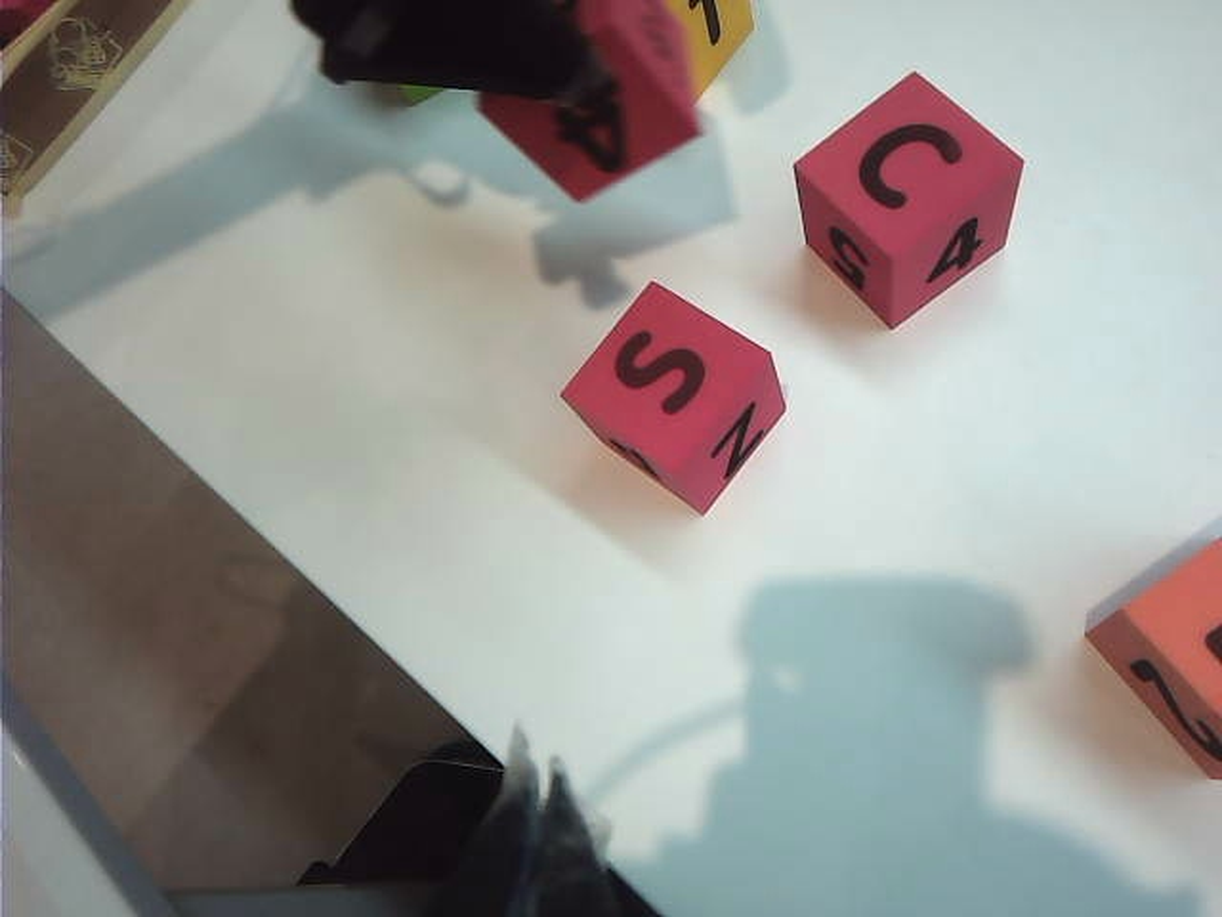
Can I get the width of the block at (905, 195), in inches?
2.7 in
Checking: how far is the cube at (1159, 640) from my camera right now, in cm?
21.9 cm
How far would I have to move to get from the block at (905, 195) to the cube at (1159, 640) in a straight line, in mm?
148 mm
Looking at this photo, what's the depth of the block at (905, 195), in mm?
277 mm
